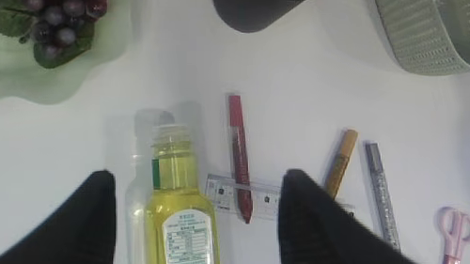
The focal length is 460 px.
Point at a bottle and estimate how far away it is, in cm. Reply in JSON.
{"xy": [182, 248], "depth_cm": 38.6}
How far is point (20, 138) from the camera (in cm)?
42.6
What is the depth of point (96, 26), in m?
0.44
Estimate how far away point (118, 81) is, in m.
0.47
